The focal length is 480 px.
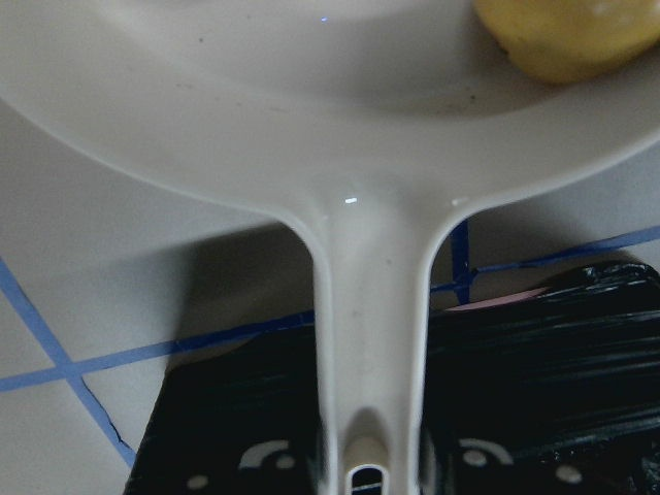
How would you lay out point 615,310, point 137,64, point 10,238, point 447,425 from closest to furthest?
point 447,425, point 137,64, point 10,238, point 615,310

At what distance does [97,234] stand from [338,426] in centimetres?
15.8

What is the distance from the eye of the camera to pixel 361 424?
0.154 metres

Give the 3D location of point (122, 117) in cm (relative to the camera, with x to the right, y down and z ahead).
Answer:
(-6.3, -4.0, 14.3)

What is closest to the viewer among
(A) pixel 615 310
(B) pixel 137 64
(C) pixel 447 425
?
(C) pixel 447 425

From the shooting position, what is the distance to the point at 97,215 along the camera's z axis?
23.0 cm

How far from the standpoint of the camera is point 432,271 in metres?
0.273

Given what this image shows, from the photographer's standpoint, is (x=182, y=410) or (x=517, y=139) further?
(x=182, y=410)

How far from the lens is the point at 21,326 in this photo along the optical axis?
25.7 centimetres

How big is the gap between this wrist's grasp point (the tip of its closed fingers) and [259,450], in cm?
8.4

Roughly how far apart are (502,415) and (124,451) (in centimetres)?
24.6

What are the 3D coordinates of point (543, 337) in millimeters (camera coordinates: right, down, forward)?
(109, 45, 245)

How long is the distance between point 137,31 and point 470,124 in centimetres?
12.0

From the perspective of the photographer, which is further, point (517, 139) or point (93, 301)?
point (93, 301)

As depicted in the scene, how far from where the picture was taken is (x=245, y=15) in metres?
0.169

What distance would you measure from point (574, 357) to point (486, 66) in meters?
0.144

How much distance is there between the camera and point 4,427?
0.965ft

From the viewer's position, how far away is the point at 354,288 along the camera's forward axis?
14.4cm

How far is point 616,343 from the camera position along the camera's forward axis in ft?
0.764

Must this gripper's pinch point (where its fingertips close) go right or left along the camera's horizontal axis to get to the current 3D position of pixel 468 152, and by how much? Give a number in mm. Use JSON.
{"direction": "right", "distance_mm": 34}

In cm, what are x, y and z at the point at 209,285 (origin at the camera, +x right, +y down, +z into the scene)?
(-6.6, 2.0, 26.0)

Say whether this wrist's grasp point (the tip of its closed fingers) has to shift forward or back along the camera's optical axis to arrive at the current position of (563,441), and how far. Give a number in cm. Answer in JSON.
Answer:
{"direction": "forward", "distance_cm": 3.9}

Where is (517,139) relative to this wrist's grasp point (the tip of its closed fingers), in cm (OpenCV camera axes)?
(5.0, -9.5, 0.1)

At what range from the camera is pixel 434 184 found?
0.503 ft

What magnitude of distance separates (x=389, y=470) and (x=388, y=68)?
0.142 metres

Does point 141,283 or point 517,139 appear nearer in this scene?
point 517,139
